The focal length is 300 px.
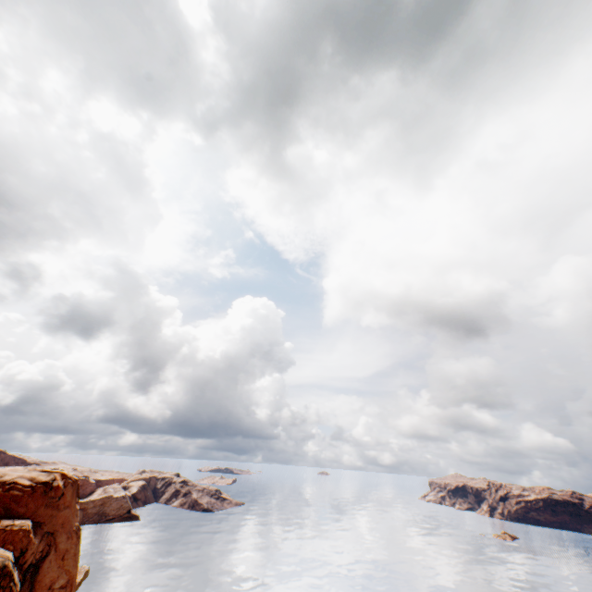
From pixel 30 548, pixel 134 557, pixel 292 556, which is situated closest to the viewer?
pixel 30 548

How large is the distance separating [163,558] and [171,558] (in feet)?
6.01

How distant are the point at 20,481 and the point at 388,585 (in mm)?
69974

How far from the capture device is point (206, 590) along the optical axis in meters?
54.6

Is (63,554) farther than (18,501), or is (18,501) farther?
(63,554)

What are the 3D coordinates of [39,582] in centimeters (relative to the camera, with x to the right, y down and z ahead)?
(-2919, 3255, 3366)

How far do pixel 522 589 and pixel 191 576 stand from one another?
70.7 metres

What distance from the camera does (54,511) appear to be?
3750 cm

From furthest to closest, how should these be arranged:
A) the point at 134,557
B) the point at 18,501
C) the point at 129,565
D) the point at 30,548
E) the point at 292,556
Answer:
the point at 292,556 → the point at 134,557 → the point at 129,565 → the point at 18,501 → the point at 30,548

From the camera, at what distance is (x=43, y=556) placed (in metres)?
35.0

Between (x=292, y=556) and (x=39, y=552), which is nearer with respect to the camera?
(x=39, y=552)

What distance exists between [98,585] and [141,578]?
7437 mm

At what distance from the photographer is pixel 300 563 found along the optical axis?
7025cm

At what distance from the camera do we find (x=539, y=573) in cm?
7469

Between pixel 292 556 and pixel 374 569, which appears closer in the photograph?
pixel 374 569

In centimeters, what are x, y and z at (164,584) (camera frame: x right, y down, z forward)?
(-2494, 5451, 5600)

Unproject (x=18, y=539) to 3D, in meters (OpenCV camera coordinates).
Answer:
(-29.35, 25.73, 31.25)

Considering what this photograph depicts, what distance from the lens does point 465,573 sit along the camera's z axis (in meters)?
71.4

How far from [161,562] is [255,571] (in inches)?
829

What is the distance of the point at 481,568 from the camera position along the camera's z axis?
2958 inches

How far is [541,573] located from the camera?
74750 millimetres

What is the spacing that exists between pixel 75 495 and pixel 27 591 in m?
11.3

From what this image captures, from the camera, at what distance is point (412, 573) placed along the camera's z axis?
69.2 m
